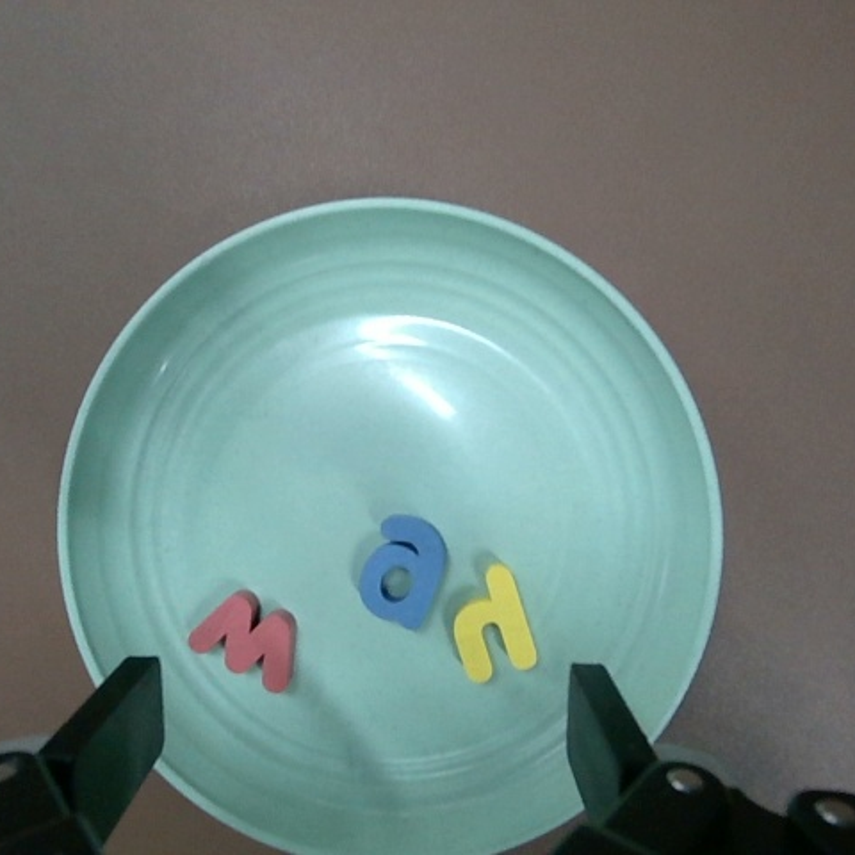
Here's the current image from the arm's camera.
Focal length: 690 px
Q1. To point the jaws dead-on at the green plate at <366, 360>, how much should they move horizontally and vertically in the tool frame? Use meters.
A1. left 0.004, up 0.081

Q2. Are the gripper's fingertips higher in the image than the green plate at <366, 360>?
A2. no

